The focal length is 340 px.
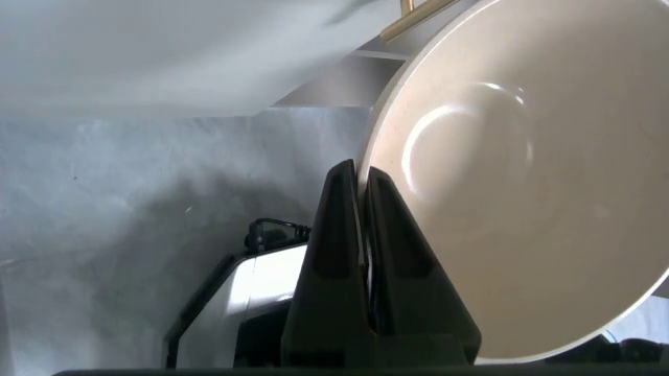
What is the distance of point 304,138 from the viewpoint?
841 millimetres

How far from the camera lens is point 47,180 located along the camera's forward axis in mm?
581

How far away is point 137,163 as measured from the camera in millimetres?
651

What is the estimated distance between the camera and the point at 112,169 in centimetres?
62.9

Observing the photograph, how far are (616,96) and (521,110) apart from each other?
0.127 feet

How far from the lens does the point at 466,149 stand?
0.595 ft

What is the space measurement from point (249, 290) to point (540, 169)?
1.521ft

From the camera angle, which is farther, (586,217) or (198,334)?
(198,334)

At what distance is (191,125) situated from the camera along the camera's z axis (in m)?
0.699

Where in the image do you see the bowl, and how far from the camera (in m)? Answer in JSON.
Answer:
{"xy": [524, 178], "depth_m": 0.183}

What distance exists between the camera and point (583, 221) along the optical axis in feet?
0.566

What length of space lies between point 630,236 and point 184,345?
0.541 m

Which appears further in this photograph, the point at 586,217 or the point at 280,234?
the point at 280,234

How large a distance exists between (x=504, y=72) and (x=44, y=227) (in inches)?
28.66

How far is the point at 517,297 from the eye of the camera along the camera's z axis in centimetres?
16.9

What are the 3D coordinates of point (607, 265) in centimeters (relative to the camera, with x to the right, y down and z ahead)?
(13.3, 3.5, 16.2)

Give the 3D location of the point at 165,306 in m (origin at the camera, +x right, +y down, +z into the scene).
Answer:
(-0.344, 0.233, 0.693)

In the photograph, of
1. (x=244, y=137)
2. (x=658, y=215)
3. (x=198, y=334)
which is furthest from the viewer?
(x=244, y=137)
